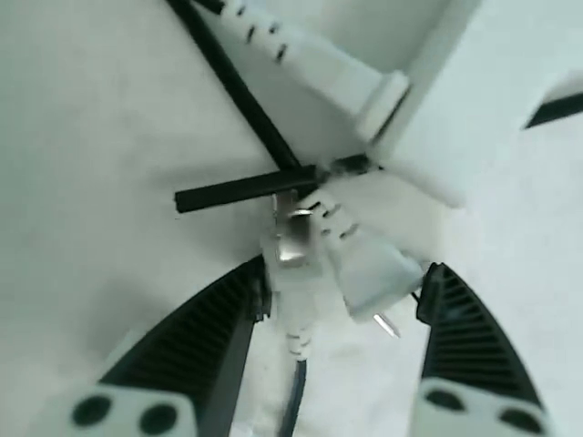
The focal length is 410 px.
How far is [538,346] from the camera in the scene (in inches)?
5.20

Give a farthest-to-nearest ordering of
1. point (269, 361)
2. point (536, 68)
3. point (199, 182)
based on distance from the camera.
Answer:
point (269, 361), point (199, 182), point (536, 68)

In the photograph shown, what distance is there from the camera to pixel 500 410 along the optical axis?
7.2 centimetres

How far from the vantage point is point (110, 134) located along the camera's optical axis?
10.5 cm

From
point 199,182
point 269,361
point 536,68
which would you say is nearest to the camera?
point 536,68

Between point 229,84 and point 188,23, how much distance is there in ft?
0.05

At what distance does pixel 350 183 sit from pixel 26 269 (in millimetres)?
97

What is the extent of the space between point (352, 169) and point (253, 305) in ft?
0.15

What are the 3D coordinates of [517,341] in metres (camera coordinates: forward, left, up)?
(0.131, -0.069, -0.039)

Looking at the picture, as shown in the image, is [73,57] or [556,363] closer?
[73,57]

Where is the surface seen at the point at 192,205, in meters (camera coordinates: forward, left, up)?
(0.103, 0.027, 0.003)

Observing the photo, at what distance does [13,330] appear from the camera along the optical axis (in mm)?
129

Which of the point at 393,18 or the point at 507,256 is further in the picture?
the point at 507,256

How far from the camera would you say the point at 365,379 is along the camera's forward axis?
0.14 m

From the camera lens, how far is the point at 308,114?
10.2cm

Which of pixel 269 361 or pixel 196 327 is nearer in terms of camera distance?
pixel 196 327

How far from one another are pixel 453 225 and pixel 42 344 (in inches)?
5.20

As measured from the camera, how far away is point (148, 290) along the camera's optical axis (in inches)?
4.85

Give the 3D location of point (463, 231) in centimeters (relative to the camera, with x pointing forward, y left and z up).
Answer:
(11.5, -4.5, -0.4)

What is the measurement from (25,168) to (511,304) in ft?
0.47

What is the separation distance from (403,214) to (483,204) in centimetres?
2.2

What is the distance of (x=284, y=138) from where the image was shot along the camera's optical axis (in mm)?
105

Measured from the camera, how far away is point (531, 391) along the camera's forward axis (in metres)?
0.08
